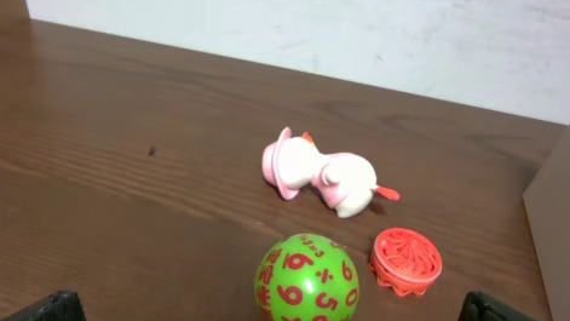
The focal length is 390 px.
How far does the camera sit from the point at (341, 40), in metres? Around 0.584 metres.
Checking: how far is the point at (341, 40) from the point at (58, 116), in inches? Straight line: 15.4 inches.
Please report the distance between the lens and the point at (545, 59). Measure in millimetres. Approximately 549 millimetres.
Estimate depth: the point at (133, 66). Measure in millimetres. Estimated at 557 millimetres.
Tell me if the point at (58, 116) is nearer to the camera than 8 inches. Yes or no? No.
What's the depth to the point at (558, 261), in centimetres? Around 31.8 centimetres.
